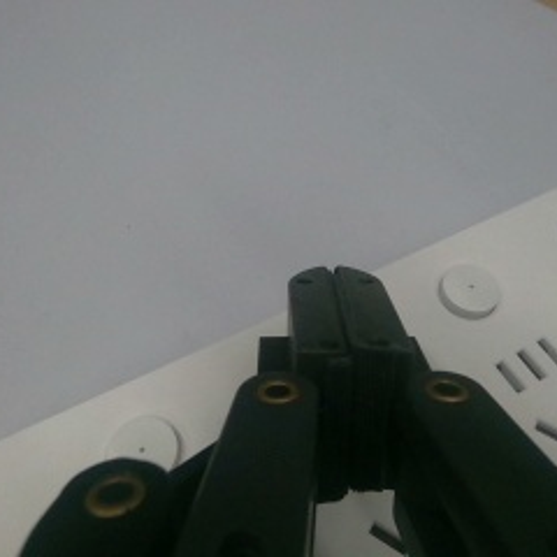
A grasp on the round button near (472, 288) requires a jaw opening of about 0.6 in.
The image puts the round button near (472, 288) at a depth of 5.0 in.
